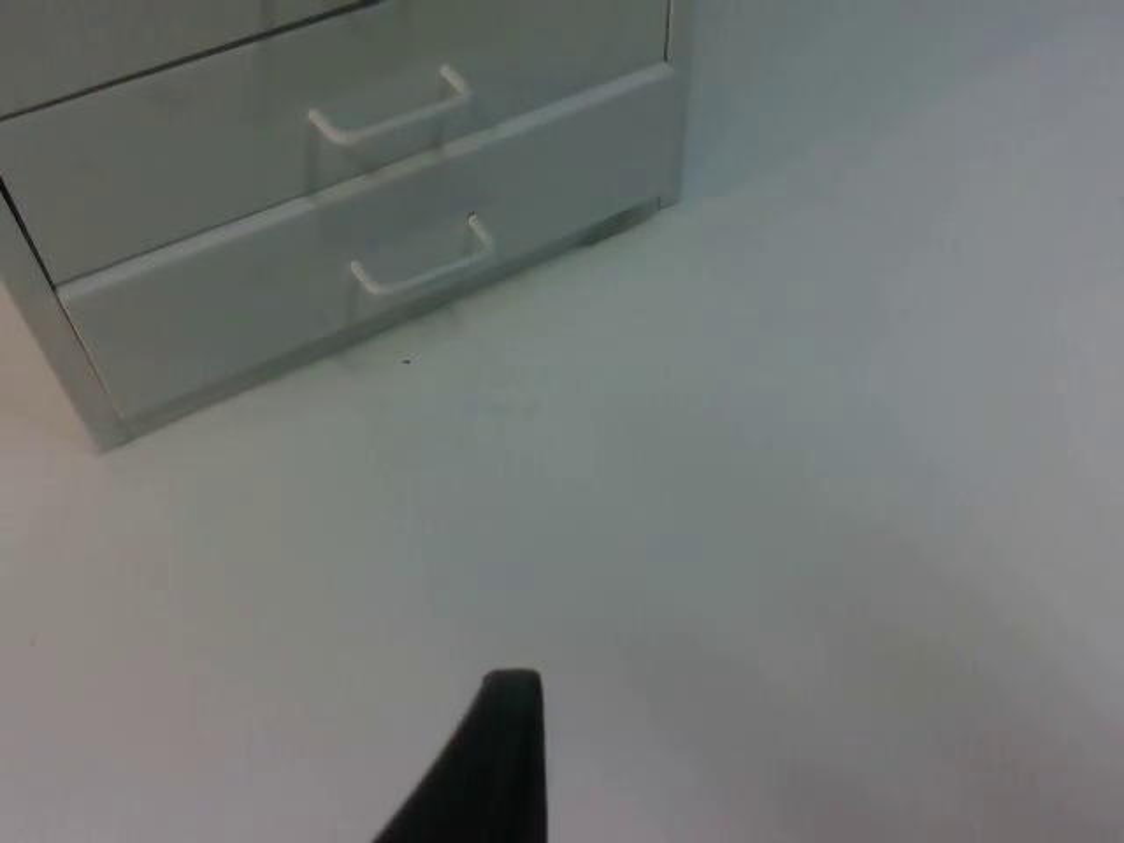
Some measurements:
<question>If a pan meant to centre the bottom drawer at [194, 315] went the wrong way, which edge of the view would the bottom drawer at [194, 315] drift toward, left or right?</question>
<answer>Left.</answer>
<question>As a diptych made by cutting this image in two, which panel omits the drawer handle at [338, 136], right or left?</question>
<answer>Right.</answer>
